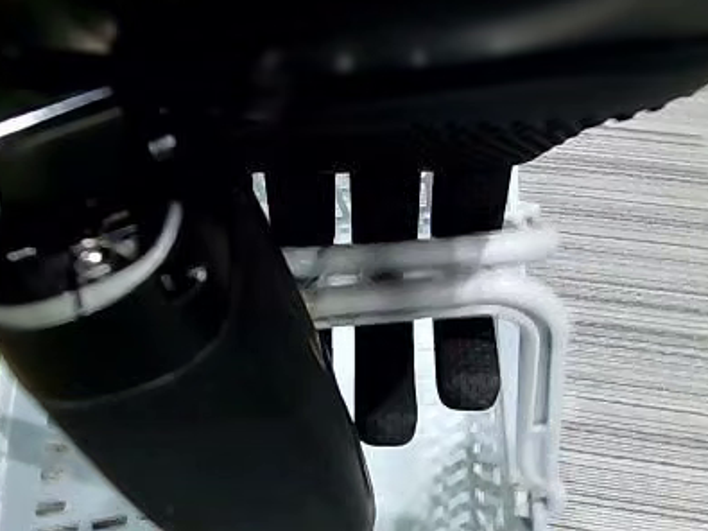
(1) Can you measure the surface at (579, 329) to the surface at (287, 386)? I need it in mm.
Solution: approx. 711 millimeters
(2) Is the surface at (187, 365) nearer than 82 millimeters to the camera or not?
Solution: yep
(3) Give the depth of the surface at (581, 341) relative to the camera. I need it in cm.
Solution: approx. 70.0 centimeters
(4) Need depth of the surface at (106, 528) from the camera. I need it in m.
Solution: approx. 0.327 meters
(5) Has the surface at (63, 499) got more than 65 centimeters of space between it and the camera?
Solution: nope
